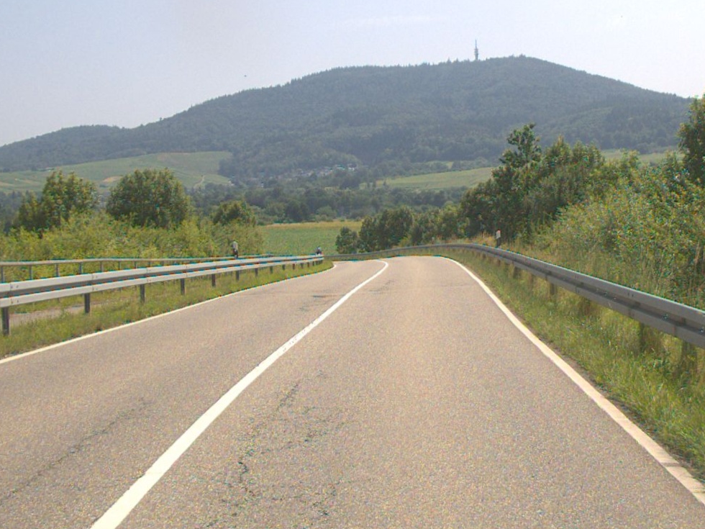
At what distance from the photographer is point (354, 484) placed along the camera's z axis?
658 centimetres

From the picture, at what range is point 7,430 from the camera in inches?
331

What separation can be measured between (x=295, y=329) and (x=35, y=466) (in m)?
9.66

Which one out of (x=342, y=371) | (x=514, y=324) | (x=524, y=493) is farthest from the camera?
(x=514, y=324)

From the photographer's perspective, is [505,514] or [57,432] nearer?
[505,514]

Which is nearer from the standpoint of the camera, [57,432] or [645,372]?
[57,432]

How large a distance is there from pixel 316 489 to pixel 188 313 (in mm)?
14843

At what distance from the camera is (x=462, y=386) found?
10238 mm

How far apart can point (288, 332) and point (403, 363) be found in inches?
173

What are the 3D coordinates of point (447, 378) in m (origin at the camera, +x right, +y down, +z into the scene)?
(0.88, 1.00, 10.66)

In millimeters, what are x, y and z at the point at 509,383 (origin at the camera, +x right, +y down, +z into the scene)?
(1406, 1012, 10367)

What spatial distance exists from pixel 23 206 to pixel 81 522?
1632 inches

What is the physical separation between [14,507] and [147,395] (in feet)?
12.4

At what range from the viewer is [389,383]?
10.4m

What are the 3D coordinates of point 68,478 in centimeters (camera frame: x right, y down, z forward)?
(-162, 117, 681)

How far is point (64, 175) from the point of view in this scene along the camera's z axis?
45.2 meters

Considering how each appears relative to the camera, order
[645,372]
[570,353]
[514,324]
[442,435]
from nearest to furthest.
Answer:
1. [442,435]
2. [645,372]
3. [570,353]
4. [514,324]

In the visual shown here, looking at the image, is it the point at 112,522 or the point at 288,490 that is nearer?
the point at 112,522

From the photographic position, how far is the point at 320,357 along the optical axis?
1268 centimetres

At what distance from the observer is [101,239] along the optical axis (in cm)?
4098

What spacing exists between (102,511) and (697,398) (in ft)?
13.3

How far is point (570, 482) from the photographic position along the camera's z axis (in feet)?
21.6

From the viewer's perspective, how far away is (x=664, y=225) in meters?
22.6
